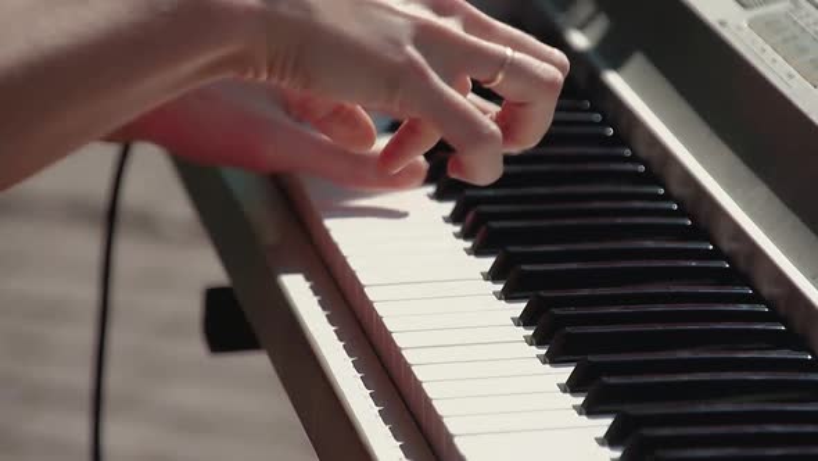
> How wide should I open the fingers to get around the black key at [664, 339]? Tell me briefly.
The black key at [664, 339]: about 0.009 m.
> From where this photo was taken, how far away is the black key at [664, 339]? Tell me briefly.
0.882 m.
